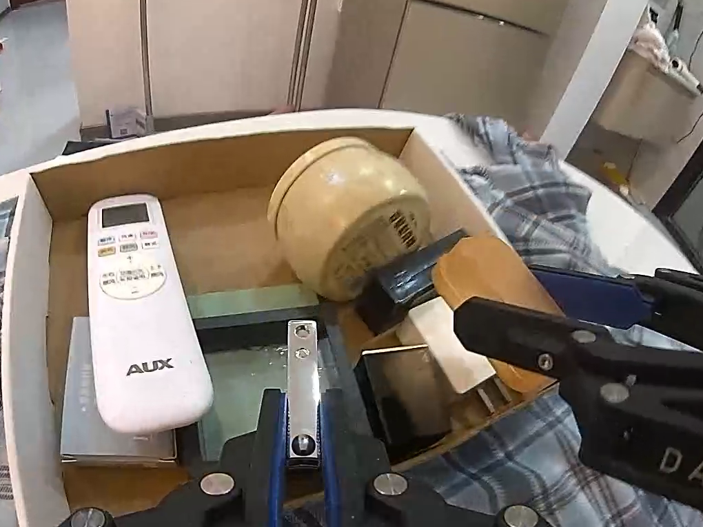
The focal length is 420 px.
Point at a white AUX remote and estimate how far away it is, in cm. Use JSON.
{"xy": [143, 309], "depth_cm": 15.7}
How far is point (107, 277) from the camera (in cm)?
16.6
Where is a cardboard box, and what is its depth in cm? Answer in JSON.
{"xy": [27, 349], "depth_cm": 14.9}
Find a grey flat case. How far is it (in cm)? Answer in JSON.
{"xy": [82, 413], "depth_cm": 14.4}
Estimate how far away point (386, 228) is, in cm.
18.1
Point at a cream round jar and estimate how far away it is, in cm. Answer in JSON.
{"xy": [349, 219], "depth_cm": 16.7}
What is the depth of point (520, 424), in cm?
19.1
